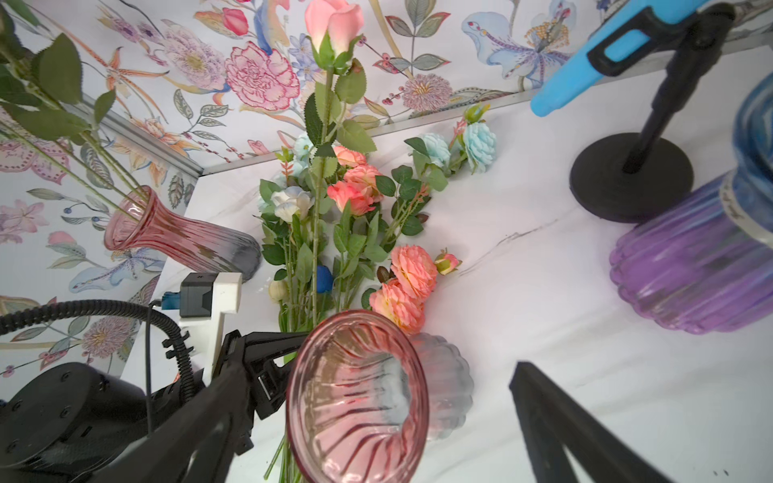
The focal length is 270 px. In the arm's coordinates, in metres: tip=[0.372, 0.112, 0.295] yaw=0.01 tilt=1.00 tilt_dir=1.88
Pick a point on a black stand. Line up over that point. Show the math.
Black stand: at (632, 173)
Going straight down, the gripper lands at: (430, 384)
Offset right in the image: about 0.211 m
Offset up in the image: about 0.208 m
Image right, in the arm's axes = (cos(yaw), sin(yaw)) = (cos(0.01), sin(0.01)) = (1.000, 0.010)
Image up, in the arm's axes = (-sin(yaw), cos(yaw)) = (-0.010, 1.000)
Move = offset right * image right + offset up * image up = 0.211 * (1.000, 0.010) + 0.208 * (-0.010, 1.000) = (0.209, 0.210) m
Target = tip + move = (0.372, 0.112) + (0.209, 0.210) = (0.581, 0.322) m
Distance to move = sqrt(0.209^2 + 0.210^2) = 0.296 m
Lined up to begin with (within 0.02 m)? 0.296 >= 0.02, so no
